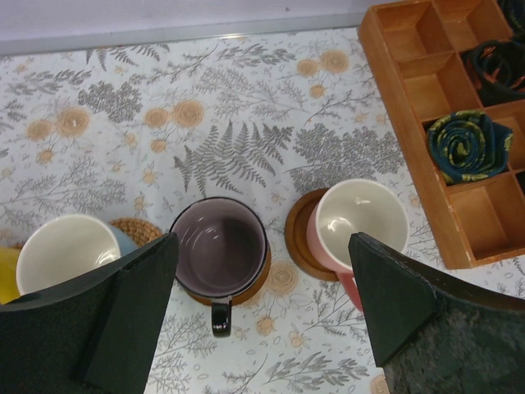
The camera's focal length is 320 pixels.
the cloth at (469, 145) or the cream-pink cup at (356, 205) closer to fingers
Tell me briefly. closer: the cream-pink cup
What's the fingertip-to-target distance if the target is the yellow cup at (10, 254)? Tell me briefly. Something like 29.0 cm.
